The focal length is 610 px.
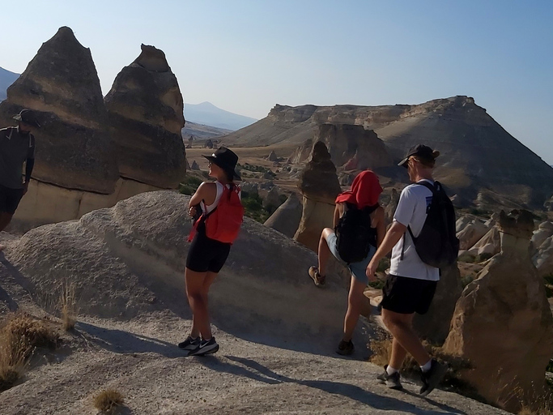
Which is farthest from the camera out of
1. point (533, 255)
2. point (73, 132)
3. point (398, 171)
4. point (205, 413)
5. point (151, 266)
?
point (398, 171)

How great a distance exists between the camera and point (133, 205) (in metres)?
6.59

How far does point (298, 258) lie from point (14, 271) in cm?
279

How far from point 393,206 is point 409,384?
1762cm

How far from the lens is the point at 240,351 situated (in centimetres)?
456

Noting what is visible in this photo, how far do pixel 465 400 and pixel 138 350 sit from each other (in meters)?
2.27

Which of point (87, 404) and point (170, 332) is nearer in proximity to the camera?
point (87, 404)

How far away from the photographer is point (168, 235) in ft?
19.8

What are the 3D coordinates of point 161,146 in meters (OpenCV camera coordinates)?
(-2.12, -1.13, 11.22)

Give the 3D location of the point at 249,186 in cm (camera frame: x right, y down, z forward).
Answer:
(-128, -103, 2913)

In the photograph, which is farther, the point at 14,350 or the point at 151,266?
the point at 151,266

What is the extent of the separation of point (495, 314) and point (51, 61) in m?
7.68

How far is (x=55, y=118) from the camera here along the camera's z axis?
9.65 meters

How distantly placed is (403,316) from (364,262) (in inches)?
31.7

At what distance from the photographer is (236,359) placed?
13.9 ft

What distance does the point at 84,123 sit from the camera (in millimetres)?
9911

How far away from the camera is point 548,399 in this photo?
703 cm

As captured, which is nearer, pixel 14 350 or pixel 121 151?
pixel 14 350

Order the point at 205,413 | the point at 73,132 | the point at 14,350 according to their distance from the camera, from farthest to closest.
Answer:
the point at 73,132 > the point at 14,350 > the point at 205,413

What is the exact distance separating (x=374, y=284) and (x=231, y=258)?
9668 millimetres

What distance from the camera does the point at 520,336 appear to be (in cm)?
721

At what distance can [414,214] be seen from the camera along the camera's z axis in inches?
135

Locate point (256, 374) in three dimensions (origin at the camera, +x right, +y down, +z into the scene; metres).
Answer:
(-0.13, 1.08, 3.95)
